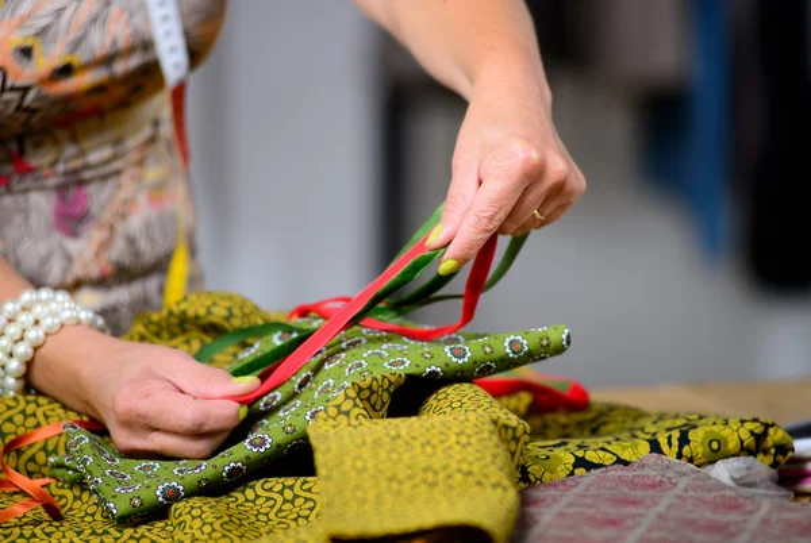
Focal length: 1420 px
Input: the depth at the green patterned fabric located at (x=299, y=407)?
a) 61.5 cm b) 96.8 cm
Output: b)
